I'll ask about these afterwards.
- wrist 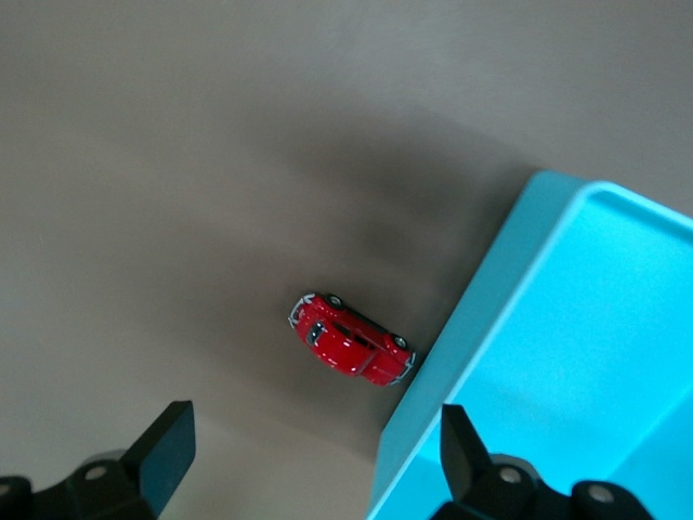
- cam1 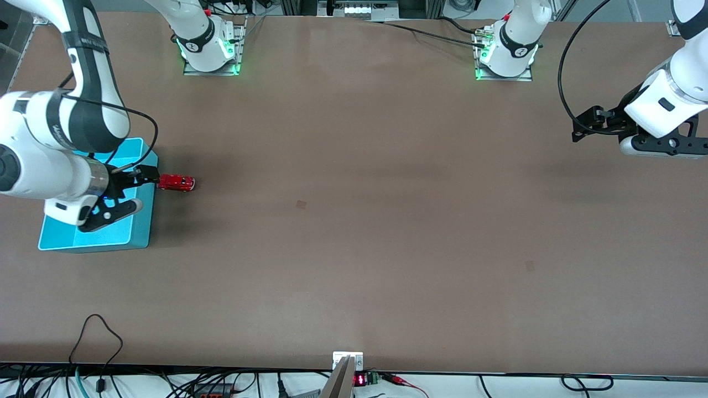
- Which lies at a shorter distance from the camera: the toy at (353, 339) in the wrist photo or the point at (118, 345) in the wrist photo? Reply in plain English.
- The nearer one is the toy at (353, 339) in the wrist photo.
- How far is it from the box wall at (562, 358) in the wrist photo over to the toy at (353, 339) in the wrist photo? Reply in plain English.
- Looks like 18.7 cm.
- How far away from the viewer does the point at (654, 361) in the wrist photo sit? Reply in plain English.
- The point at (654, 361) in the wrist photo sits about 35.9 cm away.
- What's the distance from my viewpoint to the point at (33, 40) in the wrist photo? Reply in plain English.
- Somewhere near 31.6 cm.
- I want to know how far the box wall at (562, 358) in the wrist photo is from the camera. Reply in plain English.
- Depth: 36.8 cm.
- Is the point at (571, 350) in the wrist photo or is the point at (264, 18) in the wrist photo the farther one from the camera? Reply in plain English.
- Looks like the point at (571, 350) in the wrist photo.
